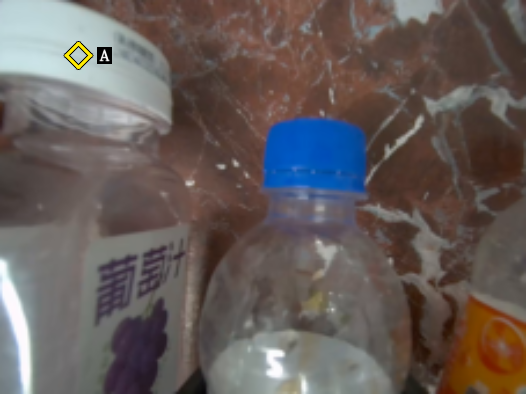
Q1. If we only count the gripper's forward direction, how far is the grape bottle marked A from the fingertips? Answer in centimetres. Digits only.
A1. 0.9

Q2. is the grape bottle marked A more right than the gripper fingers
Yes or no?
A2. no

